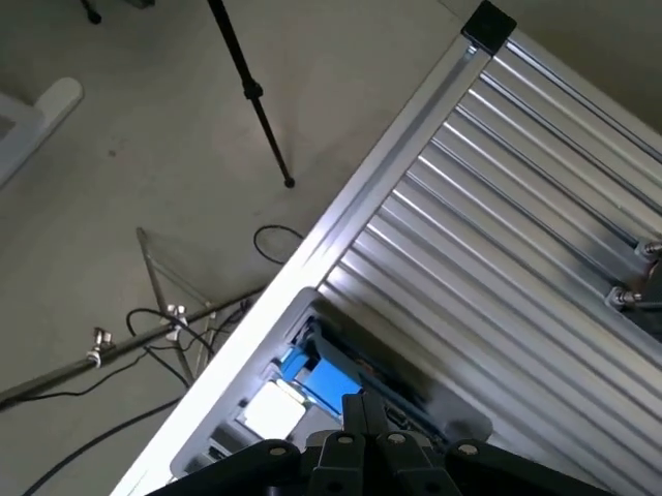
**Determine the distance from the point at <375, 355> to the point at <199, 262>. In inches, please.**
37.2in.

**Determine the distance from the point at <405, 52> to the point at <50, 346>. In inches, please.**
54.9in.

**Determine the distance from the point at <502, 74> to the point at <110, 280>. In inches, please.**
46.8in.

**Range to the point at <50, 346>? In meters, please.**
1.201m.

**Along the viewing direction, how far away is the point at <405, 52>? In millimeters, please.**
1240mm.

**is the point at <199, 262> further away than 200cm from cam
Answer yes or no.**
No.

